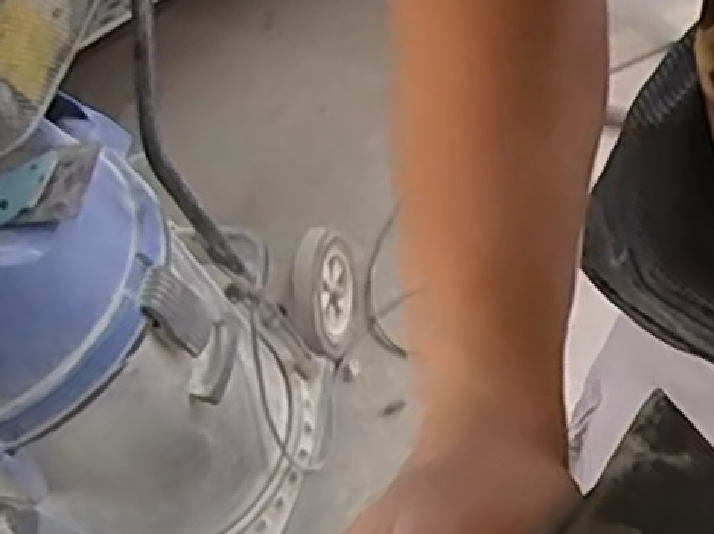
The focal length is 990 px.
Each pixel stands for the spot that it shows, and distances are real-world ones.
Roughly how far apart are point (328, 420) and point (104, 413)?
415mm

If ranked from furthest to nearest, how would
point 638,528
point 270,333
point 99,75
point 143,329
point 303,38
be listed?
point 303,38, point 99,75, point 270,333, point 143,329, point 638,528

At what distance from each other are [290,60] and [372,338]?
1.910 feet

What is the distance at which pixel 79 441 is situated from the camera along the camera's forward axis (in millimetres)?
1040

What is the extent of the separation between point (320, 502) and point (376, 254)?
41.6 cm

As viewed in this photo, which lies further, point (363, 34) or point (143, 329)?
point (363, 34)

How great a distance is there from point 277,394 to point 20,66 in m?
0.616

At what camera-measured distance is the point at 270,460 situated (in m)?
1.293

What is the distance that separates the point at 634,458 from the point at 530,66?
15.5 centimetres

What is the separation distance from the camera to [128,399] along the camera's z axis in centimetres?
105.3

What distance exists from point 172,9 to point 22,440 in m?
0.903

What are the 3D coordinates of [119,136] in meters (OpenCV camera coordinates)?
(-0.269, -0.148, 1.112)

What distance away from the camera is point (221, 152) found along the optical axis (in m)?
1.715

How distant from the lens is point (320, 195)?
1.722 metres

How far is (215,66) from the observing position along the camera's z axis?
176.5 centimetres

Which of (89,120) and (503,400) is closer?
(503,400)

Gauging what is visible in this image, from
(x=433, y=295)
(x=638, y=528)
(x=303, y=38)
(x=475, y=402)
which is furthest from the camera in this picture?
(x=303, y=38)

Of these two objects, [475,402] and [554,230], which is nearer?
[475,402]

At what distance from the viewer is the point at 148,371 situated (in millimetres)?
1053

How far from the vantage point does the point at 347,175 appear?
173.2 cm

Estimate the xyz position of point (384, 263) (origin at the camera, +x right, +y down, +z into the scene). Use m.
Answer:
(0.042, -0.005, 1.558)

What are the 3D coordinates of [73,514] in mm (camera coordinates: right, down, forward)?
(-325, 284, 1155)

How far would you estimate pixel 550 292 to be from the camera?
32.0cm
